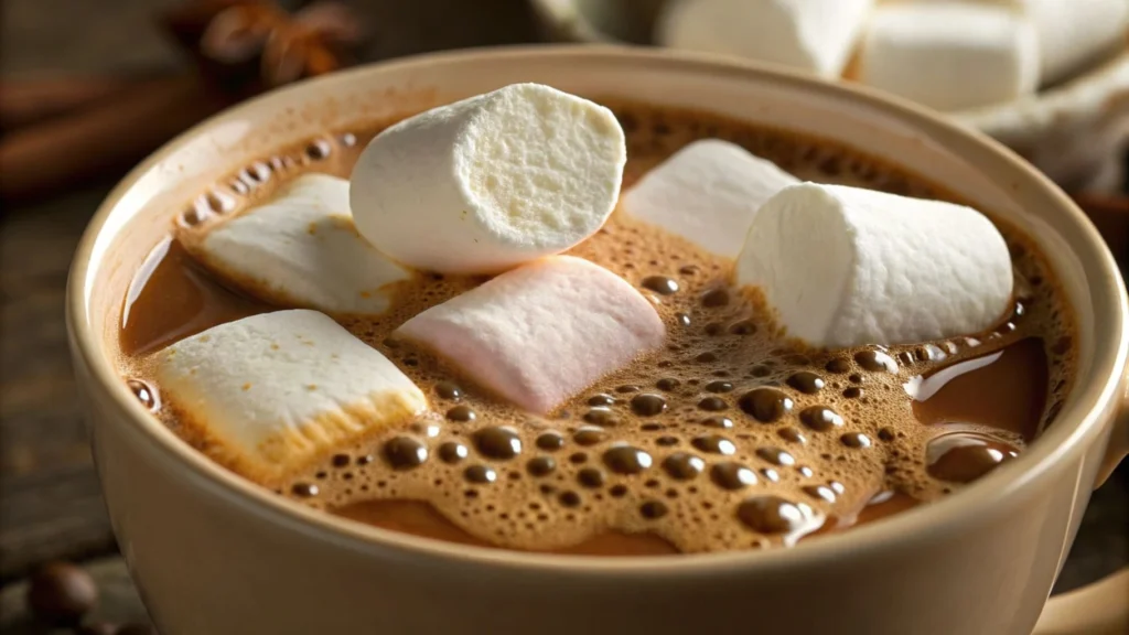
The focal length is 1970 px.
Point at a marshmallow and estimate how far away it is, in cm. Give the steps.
Pixel: (874, 267)
Edges: (741, 254), (1012, 280)
Span in the image = √((1012 − 741)² + (280 − 254)²) = 272 px
Actual span ≈ 2.6 cm
Depth = focal length × actual span ÷ span in the image = 1970 × 2.6 ÷ 272 = 18.8 cm
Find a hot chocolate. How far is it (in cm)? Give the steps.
Pixel: (662, 409)
Edges: (127, 362), (1054, 402)
Span in the image = √((1054 − 127)² + (402 − 362)²) = 928 px
Actual span ≈ 8.3 cm
Depth = focal length × actual span ÷ span in the image = 1970 × 8.3 ÷ 928 = 17.6 cm
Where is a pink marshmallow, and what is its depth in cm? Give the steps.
Pixel: (541, 330)
Edges: (398, 332), (660, 319)
Span in the image = √((660 − 398)² + (332 − 319)²) = 262 px
Actual span ≈ 2.4 cm
Depth = focal length × actual span ÷ span in the image = 1970 × 2.4 ÷ 262 = 18.0 cm
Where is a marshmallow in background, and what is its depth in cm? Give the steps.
Pixel: (488, 181)
Edges: (354, 213), (624, 149)
Span in the image = √((624 − 354)² + (213 − 149)²) = 277 px
Actual span ≈ 2.6 cm
Depth = focal length × actual span ÷ span in the image = 1970 × 2.6 ÷ 277 = 18.5 cm
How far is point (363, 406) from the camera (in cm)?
17.0
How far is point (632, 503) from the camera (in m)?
0.163
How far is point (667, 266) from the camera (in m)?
0.198
